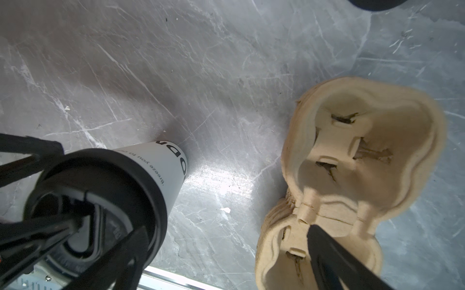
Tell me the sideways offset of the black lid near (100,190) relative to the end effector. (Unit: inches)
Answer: 2.8 to the left
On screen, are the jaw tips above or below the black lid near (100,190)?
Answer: below
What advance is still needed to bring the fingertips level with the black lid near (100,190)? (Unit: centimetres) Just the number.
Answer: 0.6
